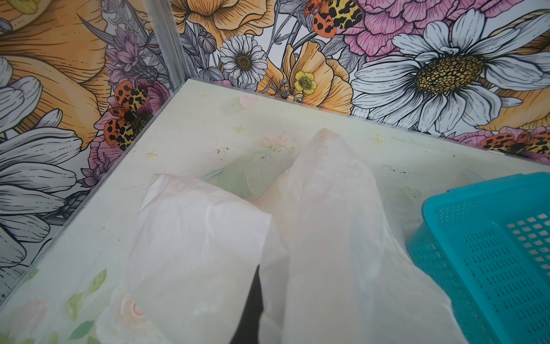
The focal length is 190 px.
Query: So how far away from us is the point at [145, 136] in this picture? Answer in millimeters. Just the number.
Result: 433
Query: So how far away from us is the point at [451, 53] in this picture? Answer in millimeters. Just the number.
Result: 366
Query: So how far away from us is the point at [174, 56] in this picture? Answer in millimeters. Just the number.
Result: 521
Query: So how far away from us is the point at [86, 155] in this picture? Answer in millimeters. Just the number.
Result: 381
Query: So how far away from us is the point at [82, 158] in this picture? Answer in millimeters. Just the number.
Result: 372
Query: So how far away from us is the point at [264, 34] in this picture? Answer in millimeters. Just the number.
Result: 439
